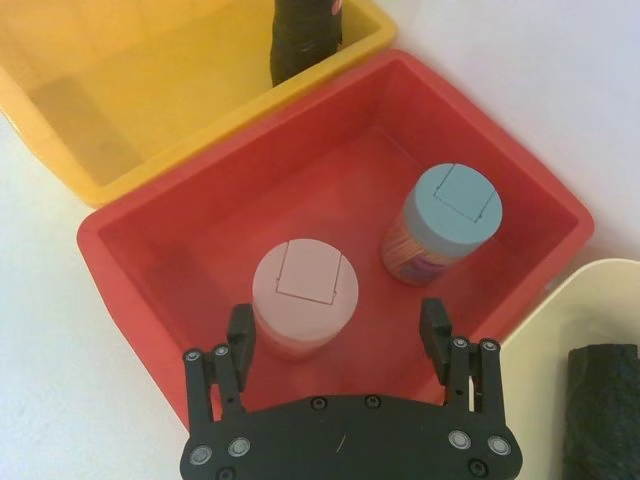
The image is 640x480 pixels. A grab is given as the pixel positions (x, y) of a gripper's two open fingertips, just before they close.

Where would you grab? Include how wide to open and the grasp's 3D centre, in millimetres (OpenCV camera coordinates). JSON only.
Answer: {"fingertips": [[392, 188], [484, 265]], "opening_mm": 71, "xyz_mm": [69, -8, 236]}

